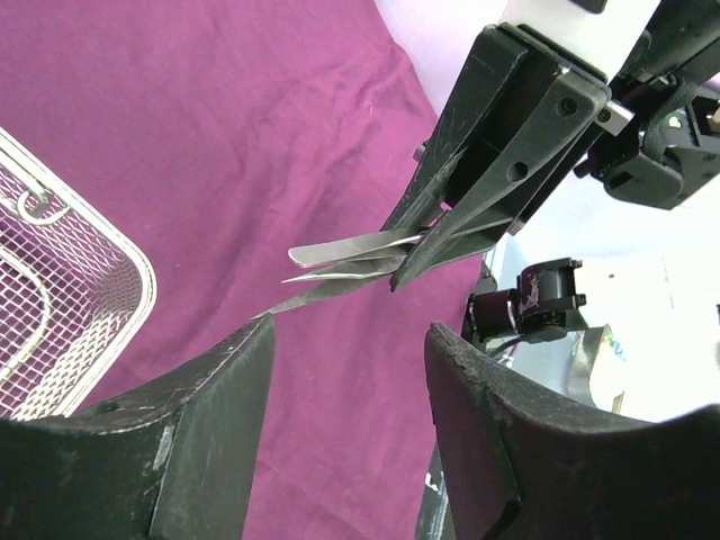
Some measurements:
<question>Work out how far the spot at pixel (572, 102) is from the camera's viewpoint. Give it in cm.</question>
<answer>I'd estimate 18.8 cm.</answer>
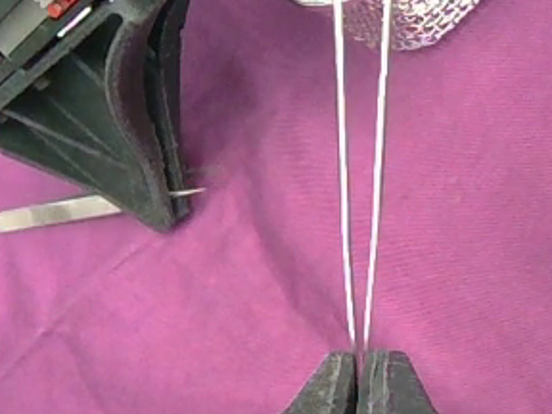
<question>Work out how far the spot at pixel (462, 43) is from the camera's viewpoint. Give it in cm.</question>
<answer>I'd estimate 28.1 cm.</answer>
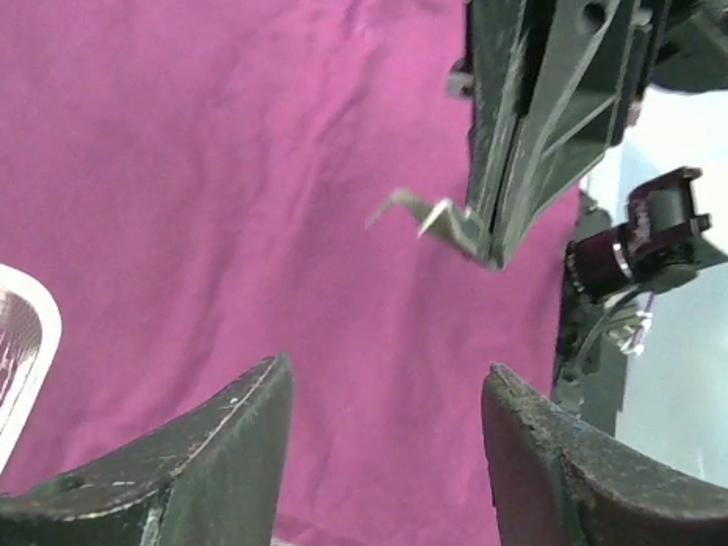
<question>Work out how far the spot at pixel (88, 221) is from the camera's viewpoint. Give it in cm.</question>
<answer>I'd estimate 35.7 cm.</answer>
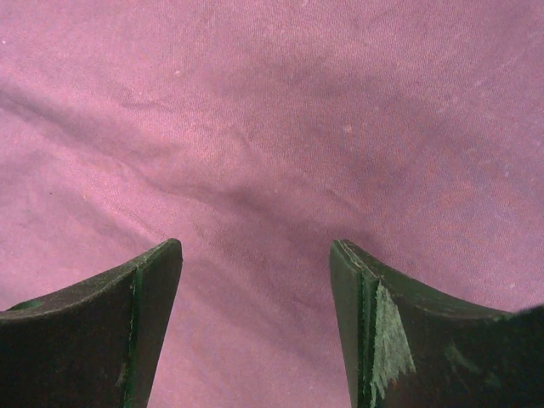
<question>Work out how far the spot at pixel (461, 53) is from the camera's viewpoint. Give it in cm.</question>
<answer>I'd estimate 14.7 cm.</answer>
